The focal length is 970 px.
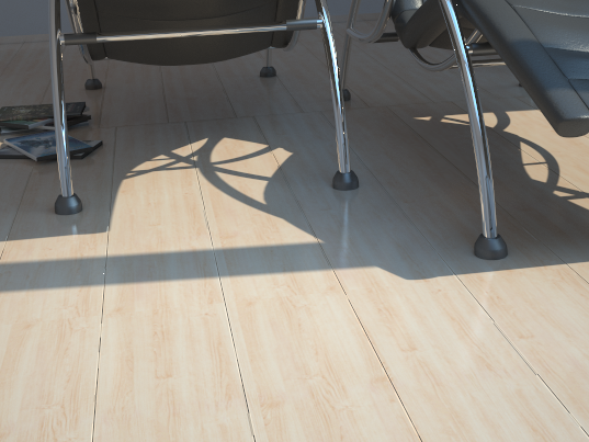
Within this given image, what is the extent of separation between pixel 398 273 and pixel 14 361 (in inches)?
32.3

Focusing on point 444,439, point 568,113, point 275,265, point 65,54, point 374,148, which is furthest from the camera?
point 65,54

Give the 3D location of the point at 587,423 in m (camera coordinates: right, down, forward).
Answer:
(0.46, 0.32, 1.50)

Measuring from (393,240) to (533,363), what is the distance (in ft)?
2.19

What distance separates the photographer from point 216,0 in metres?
2.89

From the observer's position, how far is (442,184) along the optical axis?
8.87 ft

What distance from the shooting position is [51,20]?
2.74 metres

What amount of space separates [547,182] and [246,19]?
3.47 feet

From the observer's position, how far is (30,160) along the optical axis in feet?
10.3

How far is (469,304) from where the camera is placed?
6.37 feet

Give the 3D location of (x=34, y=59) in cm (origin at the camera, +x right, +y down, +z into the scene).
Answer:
(-133, -83, 503)

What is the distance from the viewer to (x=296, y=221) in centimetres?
247

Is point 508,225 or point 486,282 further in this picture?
point 508,225

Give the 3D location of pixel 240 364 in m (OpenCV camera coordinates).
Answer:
(-0.10, 0.26, 1.74)

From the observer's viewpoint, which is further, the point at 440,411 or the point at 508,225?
the point at 508,225

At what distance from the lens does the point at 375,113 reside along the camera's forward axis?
3.56m

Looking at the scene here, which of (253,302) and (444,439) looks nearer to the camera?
(444,439)

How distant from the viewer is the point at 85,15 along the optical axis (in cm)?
293

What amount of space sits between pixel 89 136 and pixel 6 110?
41cm

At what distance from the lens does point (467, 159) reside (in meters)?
2.93

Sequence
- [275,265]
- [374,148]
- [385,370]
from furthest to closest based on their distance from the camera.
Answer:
[374,148] → [275,265] → [385,370]

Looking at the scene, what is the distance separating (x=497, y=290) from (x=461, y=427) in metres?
0.55

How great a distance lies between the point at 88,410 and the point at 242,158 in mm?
1545
